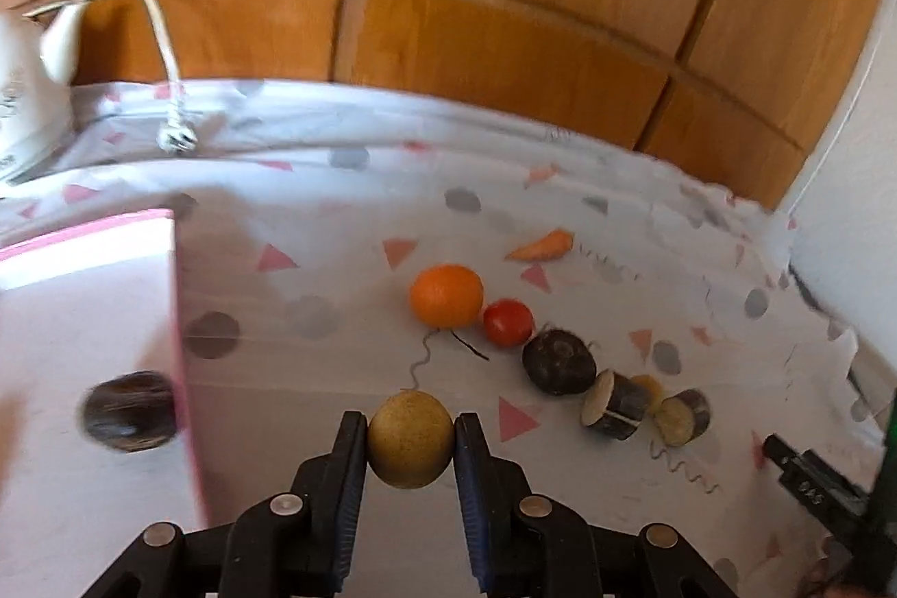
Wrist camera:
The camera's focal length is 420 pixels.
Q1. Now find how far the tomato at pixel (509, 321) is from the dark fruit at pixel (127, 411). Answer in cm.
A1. Approx. 19.9 cm.

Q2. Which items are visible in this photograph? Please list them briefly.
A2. Gripper, produce pieces, tray, patterned tablecloth, white plug

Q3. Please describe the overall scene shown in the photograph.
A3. A dark two-jawed gripper is positioned over a table covered with a light cloth patterned with triangles and dots. Several pieces of produce lie across the cloth, and a white surface with a pink edge is on the left. Wooden panelling stands behind the table.

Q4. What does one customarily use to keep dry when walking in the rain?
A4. An umbrella

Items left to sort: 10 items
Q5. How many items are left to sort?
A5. 10 items

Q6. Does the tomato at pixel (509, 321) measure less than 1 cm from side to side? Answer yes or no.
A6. No.

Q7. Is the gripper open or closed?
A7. The gripper is closed around a round, yellowish object.

